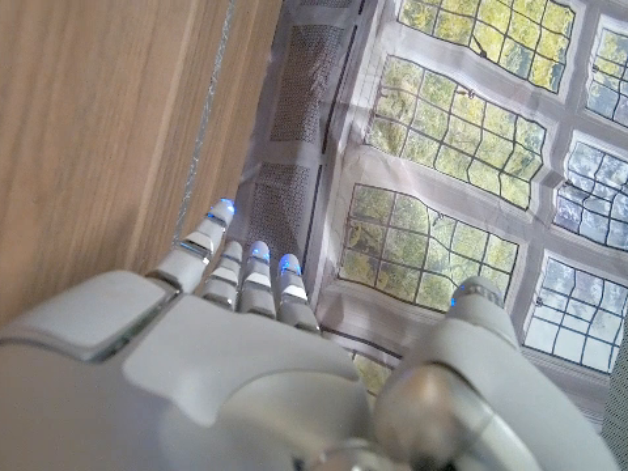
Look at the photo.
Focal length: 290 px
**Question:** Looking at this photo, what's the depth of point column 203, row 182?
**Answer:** 13.2 inches.

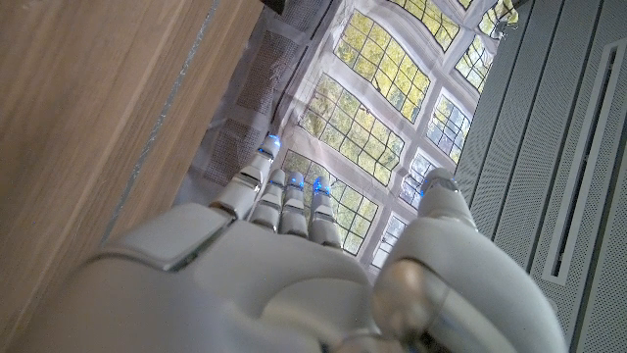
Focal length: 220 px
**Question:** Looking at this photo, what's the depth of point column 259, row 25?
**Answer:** 23.8 inches.

